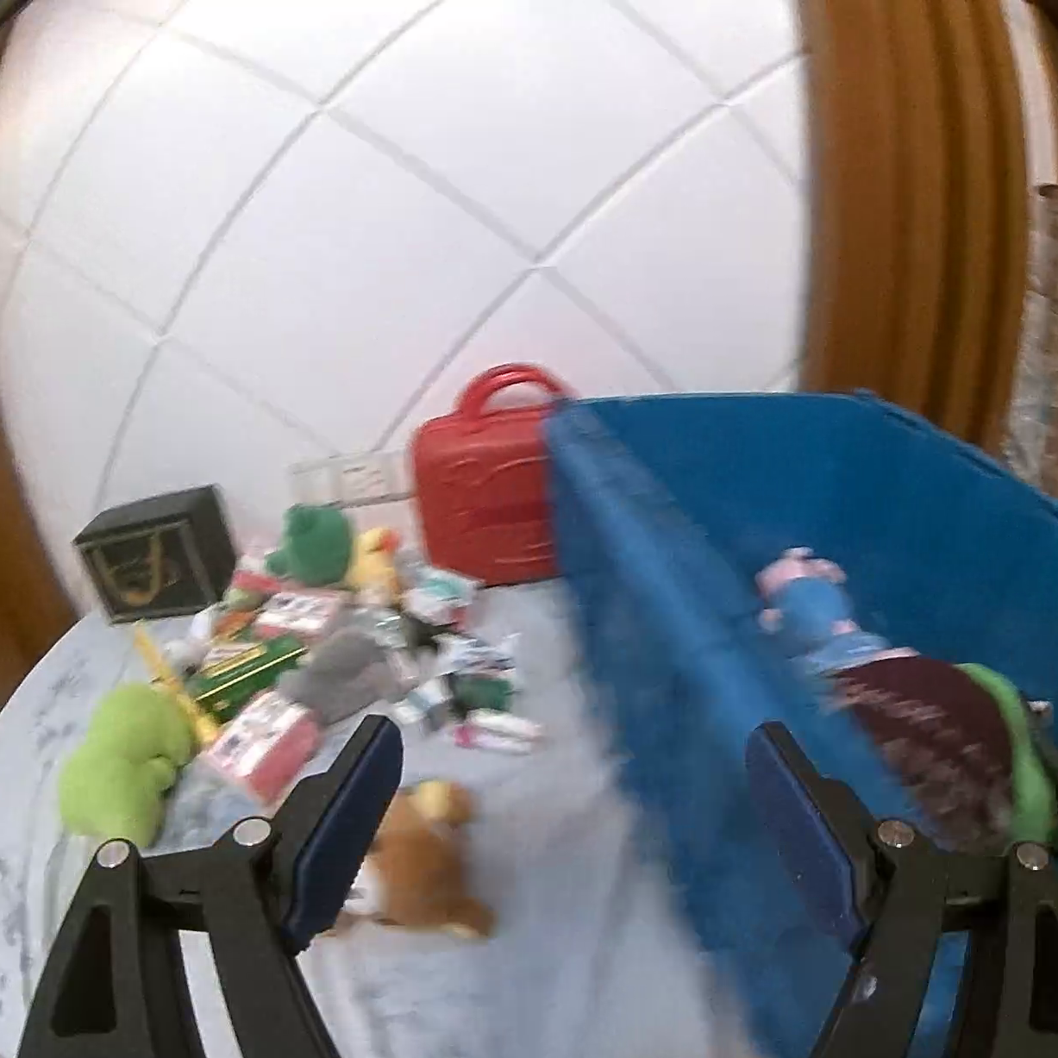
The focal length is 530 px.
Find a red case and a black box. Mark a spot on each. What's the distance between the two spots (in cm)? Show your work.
Red case: at (485, 492), depth ~ 64.1 cm
Black box: at (158, 553), depth ~ 66.2 cm
Gap in the image plane ~ 55.4 cm
Depth gap = 66.2 - 64.1 = 2.1 cm
Distance = sqrt(gap in the image plane**2 + depth gap**2) = sqrt(55.4**2 + 2.1**2) = 55.4 cm
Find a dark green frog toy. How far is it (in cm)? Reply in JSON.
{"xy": [309, 540], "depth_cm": 65.2}
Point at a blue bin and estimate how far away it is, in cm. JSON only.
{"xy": [873, 518], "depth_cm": 56.4}
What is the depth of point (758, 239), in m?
0.629
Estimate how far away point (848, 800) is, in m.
0.078
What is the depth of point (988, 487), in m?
0.383
